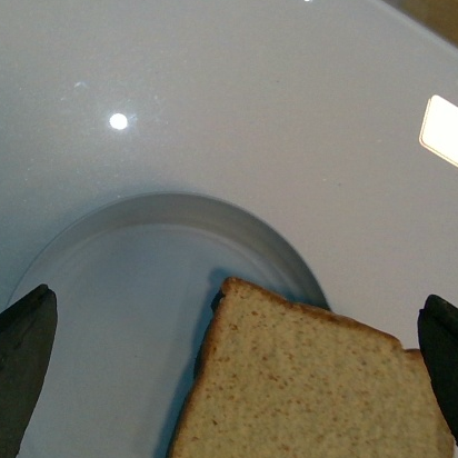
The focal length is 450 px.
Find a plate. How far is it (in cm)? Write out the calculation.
Position in the image: (119, 272)
Edge pixels: (28, 431), (249, 215)
Apparent span = √((249 − 28)² + (431 − 215)²) = 309 px
Physical span ≈ 17.8 cm
Distance = focal length × physical span / apparent span = 450 × 17.8 / 309 = 25.9 cm
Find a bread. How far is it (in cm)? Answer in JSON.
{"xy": [312, 395], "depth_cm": 24.6}
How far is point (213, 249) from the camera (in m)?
0.296
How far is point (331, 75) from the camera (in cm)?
39.0
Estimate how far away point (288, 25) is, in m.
0.396
